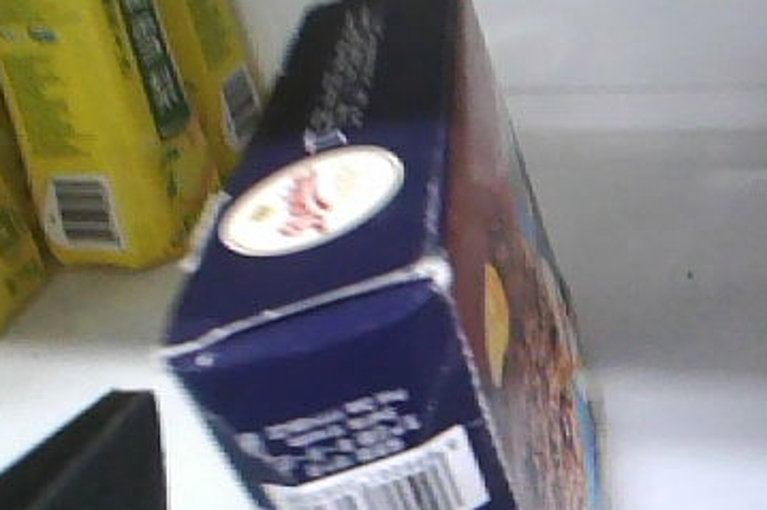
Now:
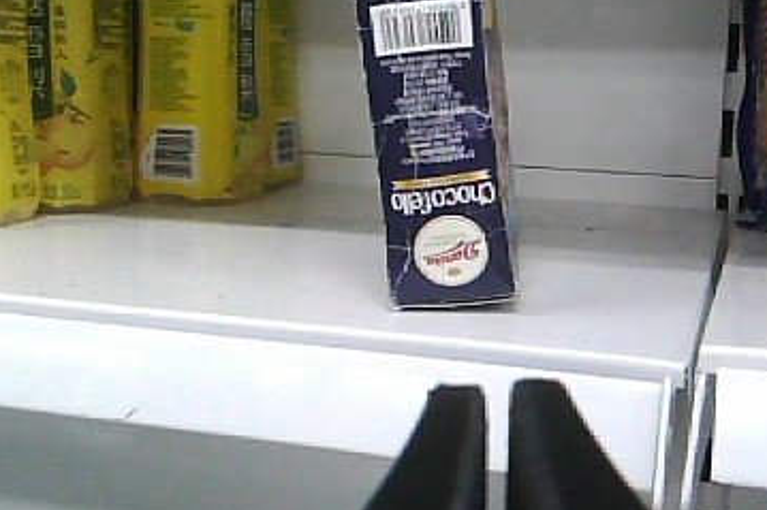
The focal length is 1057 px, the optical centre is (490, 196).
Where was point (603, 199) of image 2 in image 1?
[687, 118]
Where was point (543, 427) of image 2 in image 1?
on the gripper
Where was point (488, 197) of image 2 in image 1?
out of view
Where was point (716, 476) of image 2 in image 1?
out of view
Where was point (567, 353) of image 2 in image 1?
out of view
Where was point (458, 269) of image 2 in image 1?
out of view
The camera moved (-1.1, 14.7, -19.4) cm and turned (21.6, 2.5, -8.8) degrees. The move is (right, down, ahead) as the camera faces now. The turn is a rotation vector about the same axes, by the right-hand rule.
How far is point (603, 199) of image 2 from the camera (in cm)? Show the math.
In image 1: (687, 118)
Lens distortion: small
Corrected for the turn = (687, 118) rotated by (-21.6, -2.5, 8.8) degrees = (626, 554)
Shift in y = 554 - 199 = 355 px
Pixels from centre = 554 - 196 = 358 px
Depth = (focal length * move down - pixels from centre * move ahead) / shift = (1057 * 14.7 - 358 * (-19.4)) / 355 = (15537.9 - (-6945.2)) / 355 = 22483.1 / 355 = 63.3 cm
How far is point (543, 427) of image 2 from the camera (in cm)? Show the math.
In image 1: it moves with the camera, so can't triangulate
Depth by eye ≈ 10.3 cm
